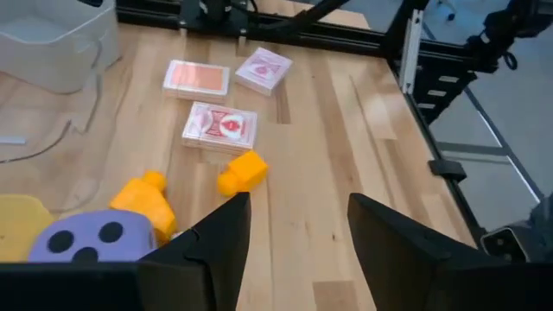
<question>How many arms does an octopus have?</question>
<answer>An octopus has eight arms.</answer>
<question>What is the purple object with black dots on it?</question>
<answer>A large toy die</answer>
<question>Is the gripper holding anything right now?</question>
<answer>No, the gripper's fingers are open and there is nothing between them.</answer>
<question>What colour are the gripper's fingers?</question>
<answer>The gripper's fingers are black.</answer>
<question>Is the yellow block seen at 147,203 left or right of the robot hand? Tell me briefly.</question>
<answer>left</answer>
